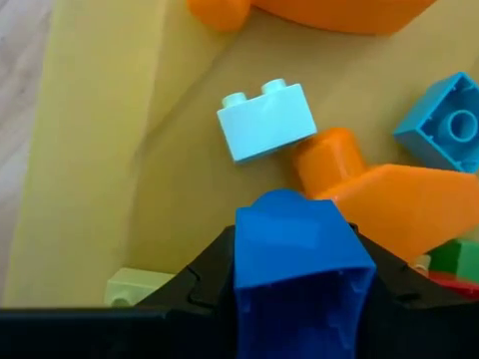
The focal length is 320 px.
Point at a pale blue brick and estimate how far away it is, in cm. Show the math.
Pixel: (268, 120)
Opposite edges: (223, 132), (307, 104)
Apparent size = √((307 - 223)² + (132 - 104)²) = 89 px
True size ≈ 3.3 cm
Depth = focal length · true size / apparent size = 320 · 3.3 / 89 = 11.9 cm
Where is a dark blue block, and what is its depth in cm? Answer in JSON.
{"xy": [298, 254], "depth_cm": 8.1}
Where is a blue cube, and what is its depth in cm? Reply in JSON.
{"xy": [455, 125], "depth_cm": 14.0}
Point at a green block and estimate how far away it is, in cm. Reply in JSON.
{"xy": [475, 269], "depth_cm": 12.5}
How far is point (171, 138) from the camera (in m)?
0.15
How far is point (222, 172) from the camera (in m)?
0.15
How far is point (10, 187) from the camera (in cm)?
14.4
